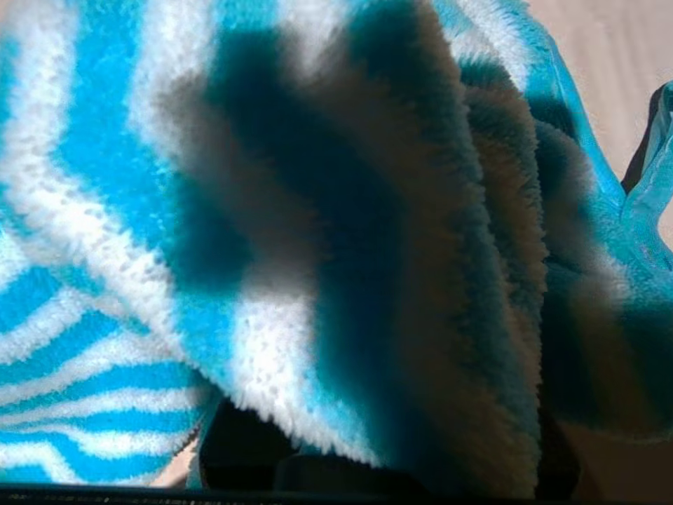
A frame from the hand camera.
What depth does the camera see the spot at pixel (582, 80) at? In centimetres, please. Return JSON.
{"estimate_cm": 13.0}
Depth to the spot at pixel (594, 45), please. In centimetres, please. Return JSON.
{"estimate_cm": 12.8}
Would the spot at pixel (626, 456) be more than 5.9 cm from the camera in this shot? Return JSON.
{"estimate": true}
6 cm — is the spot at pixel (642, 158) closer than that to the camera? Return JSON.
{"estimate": false}
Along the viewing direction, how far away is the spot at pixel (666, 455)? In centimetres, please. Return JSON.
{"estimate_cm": 14.3}
